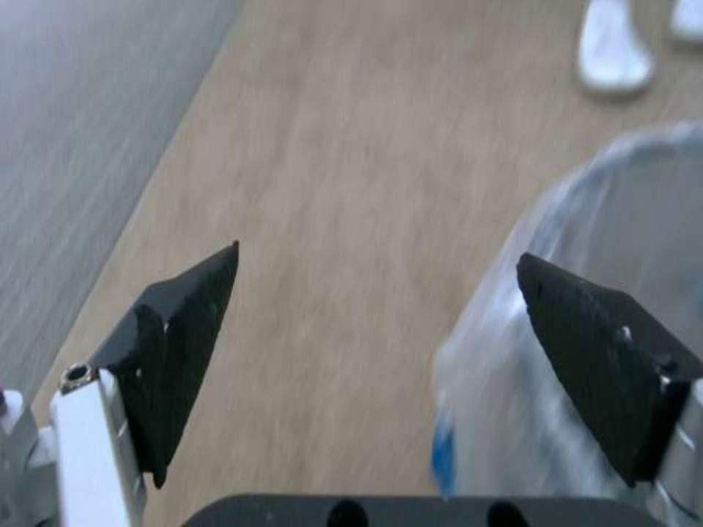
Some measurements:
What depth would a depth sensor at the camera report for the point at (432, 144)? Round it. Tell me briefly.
Roughly 57 centimeters.
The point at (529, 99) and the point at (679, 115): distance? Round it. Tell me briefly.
19 centimeters
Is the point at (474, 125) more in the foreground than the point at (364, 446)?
No
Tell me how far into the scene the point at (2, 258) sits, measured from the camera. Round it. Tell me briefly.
Roughly 68 centimeters.
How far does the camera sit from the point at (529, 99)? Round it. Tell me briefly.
Roughly 57 centimeters from the viewpoint.
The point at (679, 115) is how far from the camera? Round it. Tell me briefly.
It's 49 centimeters away.
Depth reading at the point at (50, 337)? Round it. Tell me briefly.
Maybe 56 centimeters.
